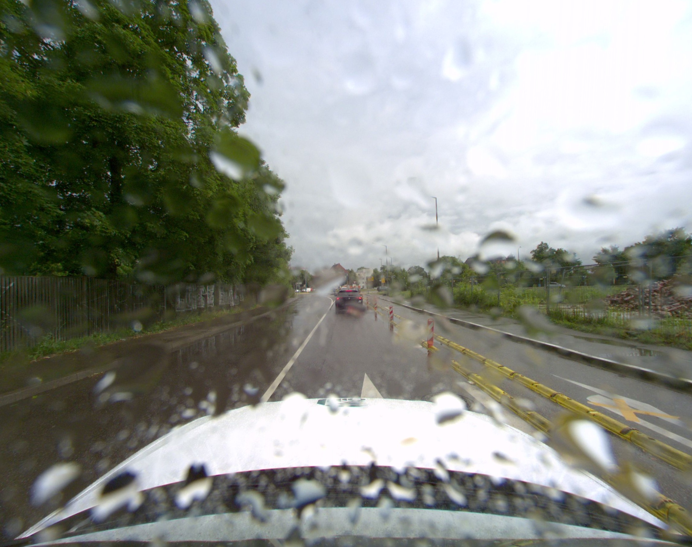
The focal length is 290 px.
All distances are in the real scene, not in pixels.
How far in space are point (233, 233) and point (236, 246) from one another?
6.73 feet

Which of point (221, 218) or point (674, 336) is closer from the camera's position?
point (674, 336)

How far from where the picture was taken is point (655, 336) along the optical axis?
7.38 meters

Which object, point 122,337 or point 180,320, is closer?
point 122,337

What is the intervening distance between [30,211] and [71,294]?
7.64 feet

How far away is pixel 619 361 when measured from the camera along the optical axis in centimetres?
585

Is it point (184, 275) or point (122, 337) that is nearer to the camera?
point (122, 337)

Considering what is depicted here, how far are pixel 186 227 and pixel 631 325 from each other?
1401 centimetres

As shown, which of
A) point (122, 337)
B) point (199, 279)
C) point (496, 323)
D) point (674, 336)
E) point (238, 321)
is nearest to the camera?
point (674, 336)

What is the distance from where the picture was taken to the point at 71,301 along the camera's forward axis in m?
8.19

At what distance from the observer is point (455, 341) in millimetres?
8827

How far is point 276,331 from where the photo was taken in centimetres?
3214

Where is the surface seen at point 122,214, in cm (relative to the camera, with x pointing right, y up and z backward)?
(-672, 172, -868)

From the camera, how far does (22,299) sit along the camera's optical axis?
6.92 meters

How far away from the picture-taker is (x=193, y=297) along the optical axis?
15.1 m

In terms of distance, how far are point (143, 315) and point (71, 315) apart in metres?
3.11

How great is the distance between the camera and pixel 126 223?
8.33m

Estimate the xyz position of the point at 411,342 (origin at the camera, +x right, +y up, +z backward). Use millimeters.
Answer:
(1867, -1985, -8535)

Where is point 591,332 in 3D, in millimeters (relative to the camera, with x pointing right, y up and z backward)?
(7188, -1728, -8839)

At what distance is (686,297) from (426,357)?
1483cm

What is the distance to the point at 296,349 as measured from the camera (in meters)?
7.77

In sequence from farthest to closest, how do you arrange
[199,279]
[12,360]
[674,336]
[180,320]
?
[199,279] → [180,320] → [674,336] → [12,360]

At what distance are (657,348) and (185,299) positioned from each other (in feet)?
55.0
